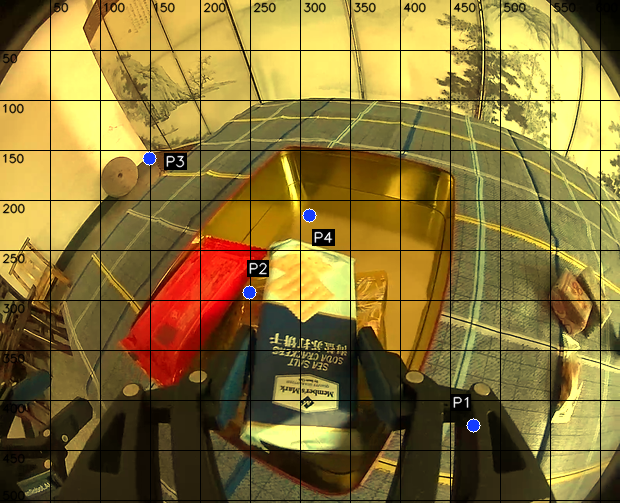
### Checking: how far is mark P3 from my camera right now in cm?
Maybe 227.2 centimeters.

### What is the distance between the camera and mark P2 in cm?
I'd estimate 15.4 centimeters.

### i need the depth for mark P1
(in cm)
I'd say 4.7 centimeters.

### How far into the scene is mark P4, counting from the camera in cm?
Approximately 23.5 centimeters.

